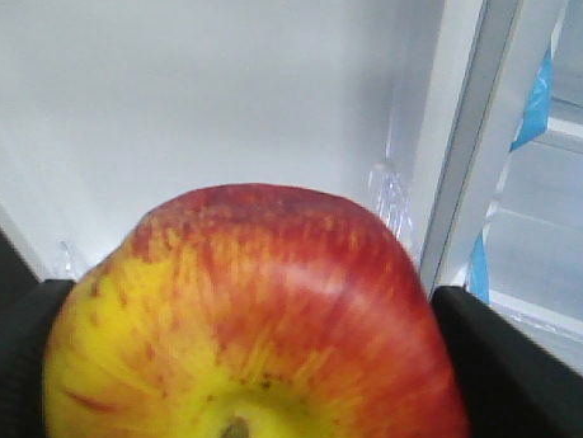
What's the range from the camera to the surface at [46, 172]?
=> 18.7 inches
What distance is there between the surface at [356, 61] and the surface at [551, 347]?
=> 36.4 inches
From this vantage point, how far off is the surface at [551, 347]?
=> 44.0 inches
